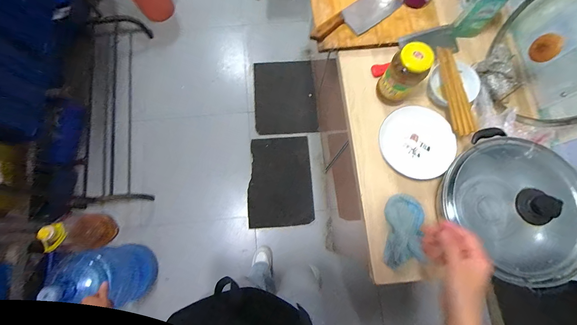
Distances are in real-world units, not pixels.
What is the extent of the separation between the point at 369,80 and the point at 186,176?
1.153 meters

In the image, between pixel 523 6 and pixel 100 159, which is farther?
pixel 100 159

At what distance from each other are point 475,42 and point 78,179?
168.3 cm

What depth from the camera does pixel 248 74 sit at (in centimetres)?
152.5

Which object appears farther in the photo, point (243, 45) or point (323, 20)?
point (243, 45)

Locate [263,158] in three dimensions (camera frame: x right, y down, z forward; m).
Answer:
(-0.139, -0.023, 1.408)

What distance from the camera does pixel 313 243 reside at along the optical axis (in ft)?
4.299

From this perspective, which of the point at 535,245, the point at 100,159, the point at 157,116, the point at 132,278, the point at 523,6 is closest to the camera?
the point at 535,245

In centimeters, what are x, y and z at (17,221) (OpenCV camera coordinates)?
(-110.4, 24.0, 104.7)

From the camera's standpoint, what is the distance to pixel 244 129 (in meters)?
1.489

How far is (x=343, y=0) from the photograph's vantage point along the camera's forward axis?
76.8 cm

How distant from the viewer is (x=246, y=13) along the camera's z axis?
1603 millimetres

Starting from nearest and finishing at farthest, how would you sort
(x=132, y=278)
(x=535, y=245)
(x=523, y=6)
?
(x=535, y=245)
(x=523, y=6)
(x=132, y=278)

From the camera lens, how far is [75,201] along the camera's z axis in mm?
1147

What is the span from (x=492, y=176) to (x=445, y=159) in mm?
102

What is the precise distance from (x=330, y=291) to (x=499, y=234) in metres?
0.853

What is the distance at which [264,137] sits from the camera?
1479 mm

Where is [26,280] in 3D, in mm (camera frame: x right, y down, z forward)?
(-1085, 487, 1064)

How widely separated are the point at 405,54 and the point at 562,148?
440mm

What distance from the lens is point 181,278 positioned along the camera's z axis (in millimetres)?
1235

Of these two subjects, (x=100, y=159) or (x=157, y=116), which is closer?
(x=100, y=159)

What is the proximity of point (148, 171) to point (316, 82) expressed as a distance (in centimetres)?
102.3

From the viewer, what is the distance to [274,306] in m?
0.440
